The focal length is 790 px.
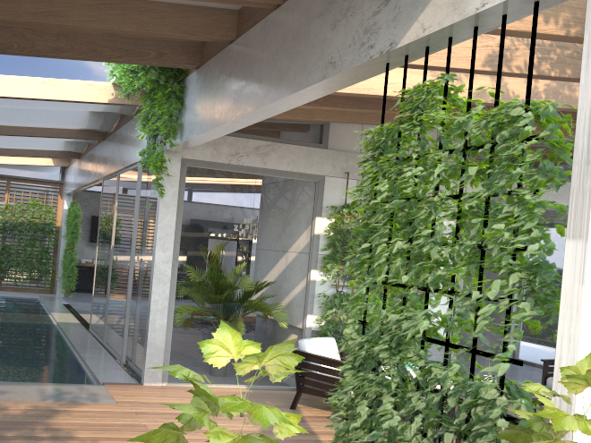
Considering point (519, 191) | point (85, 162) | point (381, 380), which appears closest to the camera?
point (519, 191)

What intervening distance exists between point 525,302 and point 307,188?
6.93 meters

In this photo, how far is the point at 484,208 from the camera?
10.9 ft

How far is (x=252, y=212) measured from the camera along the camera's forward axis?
952cm

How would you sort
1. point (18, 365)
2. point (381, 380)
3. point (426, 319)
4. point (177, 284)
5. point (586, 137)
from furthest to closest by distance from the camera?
point (18, 365) > point (177, 284) > point (381, 380) > point (426, 319) > point (586, 137)

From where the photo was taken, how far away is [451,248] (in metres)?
3.40

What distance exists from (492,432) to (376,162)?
157 cm

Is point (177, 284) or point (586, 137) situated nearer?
point (586, 137)

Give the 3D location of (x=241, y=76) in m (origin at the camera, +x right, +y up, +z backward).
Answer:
(-0.44, 1.17, -6.44)

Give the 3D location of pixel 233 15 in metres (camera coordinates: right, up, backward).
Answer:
(-0.53, 1.74, -6.76)

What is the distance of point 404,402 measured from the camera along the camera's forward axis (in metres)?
3.72

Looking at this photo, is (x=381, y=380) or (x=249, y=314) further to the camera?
(x=249, y=314)

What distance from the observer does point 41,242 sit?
21283 mm

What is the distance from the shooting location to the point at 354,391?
402cm

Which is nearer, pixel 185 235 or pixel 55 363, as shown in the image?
pixel 185 235

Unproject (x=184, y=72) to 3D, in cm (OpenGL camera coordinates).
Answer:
(-117, 156, -833)

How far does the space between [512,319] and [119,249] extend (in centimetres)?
922

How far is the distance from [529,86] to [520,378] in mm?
8474

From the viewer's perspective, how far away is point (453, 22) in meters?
3.51

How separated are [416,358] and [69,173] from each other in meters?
17.8

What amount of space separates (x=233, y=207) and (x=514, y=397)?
6.60 meters

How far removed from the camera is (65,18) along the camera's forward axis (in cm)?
625

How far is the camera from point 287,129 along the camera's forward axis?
9694mm
